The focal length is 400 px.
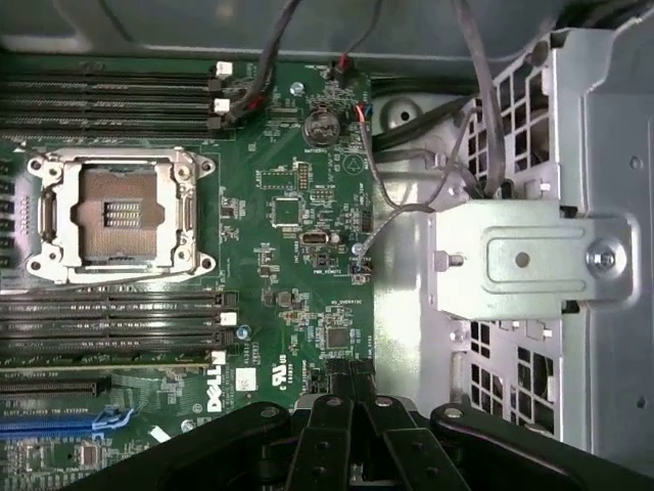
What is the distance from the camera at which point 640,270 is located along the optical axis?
0.171 metres

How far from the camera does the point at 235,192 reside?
23.3 centimetres

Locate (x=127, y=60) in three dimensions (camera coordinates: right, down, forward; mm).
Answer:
(-114, -108, 228)

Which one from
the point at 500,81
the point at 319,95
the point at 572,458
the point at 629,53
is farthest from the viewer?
the point at 319,95

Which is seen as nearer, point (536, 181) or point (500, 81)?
point (536, 181)

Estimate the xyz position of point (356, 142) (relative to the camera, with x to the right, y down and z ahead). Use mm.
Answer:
(18, -65, 241)

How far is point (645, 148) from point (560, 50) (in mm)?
56

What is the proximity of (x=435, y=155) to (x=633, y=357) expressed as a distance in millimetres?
151

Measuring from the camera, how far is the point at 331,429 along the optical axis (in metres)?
0.091

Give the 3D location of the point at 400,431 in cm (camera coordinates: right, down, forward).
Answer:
(1.7, 4.1, 9.0)

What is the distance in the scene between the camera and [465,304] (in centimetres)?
16.0

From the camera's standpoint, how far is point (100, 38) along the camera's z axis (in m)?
0.216

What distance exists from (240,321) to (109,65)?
16.4cm

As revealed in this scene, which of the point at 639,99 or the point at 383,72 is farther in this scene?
the point at 383,72

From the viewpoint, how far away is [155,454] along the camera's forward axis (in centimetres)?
8.1

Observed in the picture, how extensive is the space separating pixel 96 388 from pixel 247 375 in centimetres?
8.1

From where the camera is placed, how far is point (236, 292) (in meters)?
0.228

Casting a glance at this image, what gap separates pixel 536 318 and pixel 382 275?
102mm

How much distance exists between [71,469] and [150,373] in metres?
0.068

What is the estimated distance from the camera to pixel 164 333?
0.226 meters

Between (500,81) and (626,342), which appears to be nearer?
(626,342)

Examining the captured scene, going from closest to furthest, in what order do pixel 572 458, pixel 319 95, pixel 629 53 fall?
pixel 572 458 < pixel 629 53 < pixel 319 95

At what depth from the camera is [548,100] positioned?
0.175 metres
